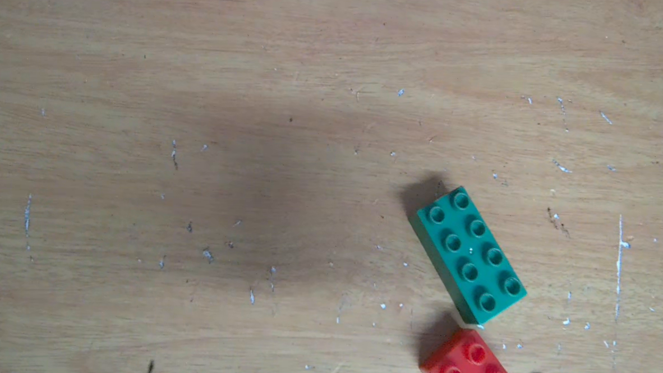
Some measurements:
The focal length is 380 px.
The teal brick has a width of 3.5 centimetres.
The distance from the camera to the teal brick comes out to 20.8 centimetres.
